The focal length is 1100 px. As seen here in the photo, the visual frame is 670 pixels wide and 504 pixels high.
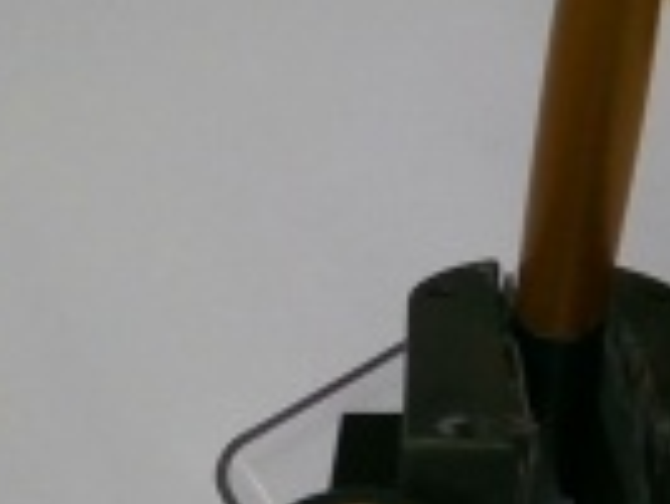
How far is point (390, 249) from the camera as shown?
1.069 ft

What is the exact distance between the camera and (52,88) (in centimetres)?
38.0

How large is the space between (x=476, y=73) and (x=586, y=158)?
27.4 centimetres

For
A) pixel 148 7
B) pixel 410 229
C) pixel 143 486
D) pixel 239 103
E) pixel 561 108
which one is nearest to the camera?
pixel 561 108

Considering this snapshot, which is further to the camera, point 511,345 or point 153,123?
point 153,123

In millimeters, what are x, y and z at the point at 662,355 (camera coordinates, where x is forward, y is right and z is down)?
(85, 26, 8)

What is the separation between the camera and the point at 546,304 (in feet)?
0.306

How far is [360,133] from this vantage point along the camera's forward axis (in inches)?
13.78

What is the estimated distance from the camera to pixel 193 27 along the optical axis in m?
0.384

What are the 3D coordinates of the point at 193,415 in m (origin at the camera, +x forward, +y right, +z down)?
(0.310, -0.039, 0.046)

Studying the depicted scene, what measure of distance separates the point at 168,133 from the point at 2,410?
0.102 metres

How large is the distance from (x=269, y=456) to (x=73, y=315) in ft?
0.256

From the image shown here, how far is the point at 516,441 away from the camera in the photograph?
0.249 ft

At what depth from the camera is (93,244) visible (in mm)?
345

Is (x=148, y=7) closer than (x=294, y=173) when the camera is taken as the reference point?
No

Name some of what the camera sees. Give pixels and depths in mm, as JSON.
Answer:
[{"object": "brush", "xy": [591, 98], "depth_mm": 84}]

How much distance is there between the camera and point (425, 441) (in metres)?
0.076

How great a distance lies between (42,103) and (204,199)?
72mm
